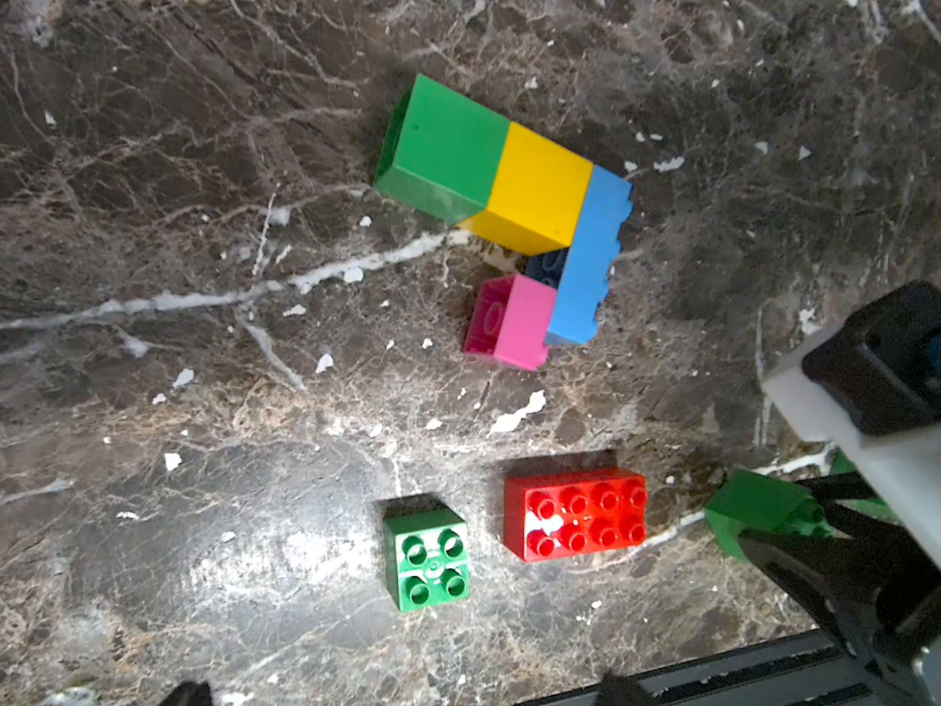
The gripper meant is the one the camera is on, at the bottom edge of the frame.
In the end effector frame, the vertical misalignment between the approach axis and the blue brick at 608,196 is 6.5cm up.
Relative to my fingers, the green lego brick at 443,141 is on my right.
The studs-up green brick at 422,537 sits 12.0cm from the gripper's fingertips.
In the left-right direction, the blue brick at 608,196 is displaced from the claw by 8.5cm right.
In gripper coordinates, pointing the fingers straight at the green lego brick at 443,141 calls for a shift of 1.7cm right and 8.3cm up.
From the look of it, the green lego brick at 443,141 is 18.7cm from the camera.
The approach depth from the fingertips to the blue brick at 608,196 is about 15.8cm.
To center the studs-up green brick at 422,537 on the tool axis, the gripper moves 1.1cm right and 5.4cm down.
